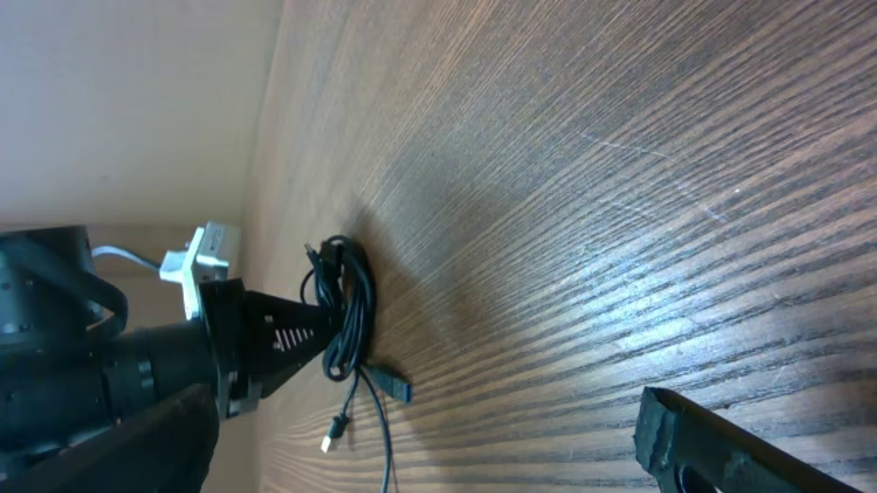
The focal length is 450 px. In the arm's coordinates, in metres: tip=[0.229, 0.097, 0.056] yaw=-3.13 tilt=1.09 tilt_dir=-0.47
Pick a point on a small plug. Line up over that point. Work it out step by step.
Small plug: at (339, 422)
Where the gripper would land: (640, 364)
Offset right in the image ~ -0.274 m
Offset up in the image ~ -0.114 m
Image right, in the arm's axes = (cos(yaw), sin(yaw)) = (cos(-3.13), sin(-3.13)) = (-1.000, -0.012)
Image up, in the arm's axes = (-sin(yaw), cos(yaw)) = (0.012, -1.000)
Move = offset right * image right + offset up * image up = -0.274 * (-1.000, -0.012) + (-0.114) * (0.012, -1.000) = (0.273, 0.117) m
New position = tip + move = (0.229, 0.097) + (0.273, 0.117) = (0.502, 0.214) m
Length of the move = sqrt(0.273**2 + 0.117**2) = 0.297 m
Lined up before the move (within 0.02 m)? 0.297 >= 0.02, so no
